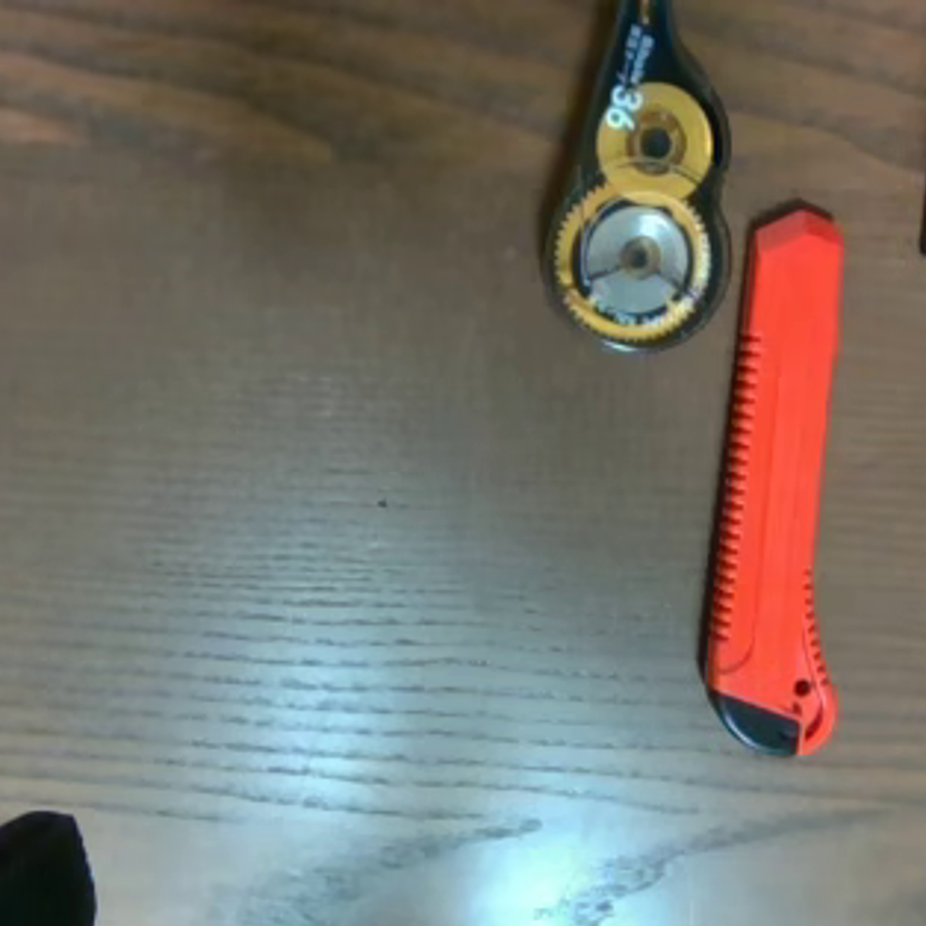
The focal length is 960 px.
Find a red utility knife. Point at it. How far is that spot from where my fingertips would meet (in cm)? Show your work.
Where the fingertips would meet: at (516, 872), depth ≈ 9.5 cm
Red utility knife: at (765, 667), depth ≈ 26.5 cm
Forward = object depth - fingertip depth = 26.5 - 9.5 = 17.0 cm
Right of the fingertips ≈ 6.7 cm
Down from the fingertips ≈ 0.4 cm
Straight-line distance = √(forward² + right² + down²) = √(17.0² + 6.7² + 0.4²) = 18.3 cm
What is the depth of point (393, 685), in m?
0.271
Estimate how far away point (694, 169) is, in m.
0.238
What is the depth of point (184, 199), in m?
0.238
